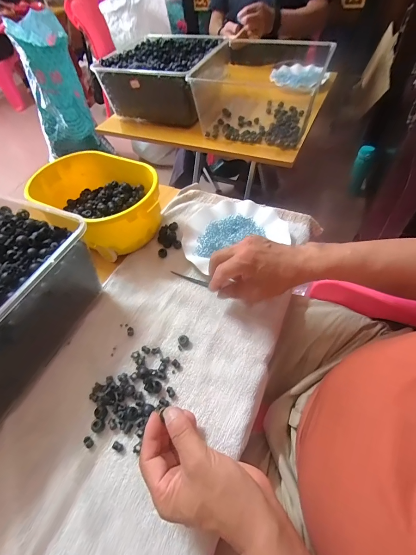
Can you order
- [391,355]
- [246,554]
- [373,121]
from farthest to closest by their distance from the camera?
[373,121] > [391,355] > [246,554]

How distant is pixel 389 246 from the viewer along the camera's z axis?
1.193 ft

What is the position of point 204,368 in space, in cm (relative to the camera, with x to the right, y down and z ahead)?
(-0.5, 12.2, 37.8)

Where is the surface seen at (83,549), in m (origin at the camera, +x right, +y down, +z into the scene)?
(-0.124, 0.270, 0.279)

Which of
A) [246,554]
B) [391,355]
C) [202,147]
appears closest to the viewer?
[246,554]

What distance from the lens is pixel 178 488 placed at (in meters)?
0.244

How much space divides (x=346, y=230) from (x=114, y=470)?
1541 millimetres

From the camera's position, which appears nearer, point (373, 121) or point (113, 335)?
point (113, 335)

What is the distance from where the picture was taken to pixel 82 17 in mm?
1495

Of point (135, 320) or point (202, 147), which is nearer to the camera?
point (135, 320)

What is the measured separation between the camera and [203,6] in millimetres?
1378

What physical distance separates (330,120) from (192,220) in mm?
1484

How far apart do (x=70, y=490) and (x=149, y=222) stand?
36.7 centimetres

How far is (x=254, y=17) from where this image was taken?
95.7 centimetres

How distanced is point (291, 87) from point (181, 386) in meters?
1.018

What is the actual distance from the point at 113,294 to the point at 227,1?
53.22 inches

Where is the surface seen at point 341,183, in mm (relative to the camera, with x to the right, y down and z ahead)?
(676, -473, 1421)

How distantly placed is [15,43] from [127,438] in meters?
1.534

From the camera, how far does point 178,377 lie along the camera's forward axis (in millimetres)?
373

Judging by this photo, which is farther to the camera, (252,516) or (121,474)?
(121,474)

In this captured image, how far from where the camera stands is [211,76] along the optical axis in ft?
3.233

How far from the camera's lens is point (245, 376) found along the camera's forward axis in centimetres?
36.8

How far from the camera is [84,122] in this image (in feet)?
4.622
